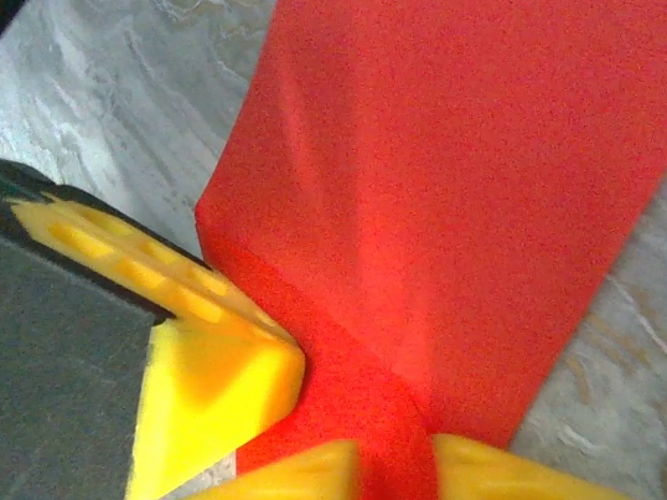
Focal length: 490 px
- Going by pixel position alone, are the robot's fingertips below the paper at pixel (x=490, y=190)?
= yes
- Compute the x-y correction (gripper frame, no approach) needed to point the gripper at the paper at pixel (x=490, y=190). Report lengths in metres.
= 0.018 right / 0.047 up
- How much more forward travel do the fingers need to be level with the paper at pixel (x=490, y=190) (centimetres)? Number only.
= 2.2
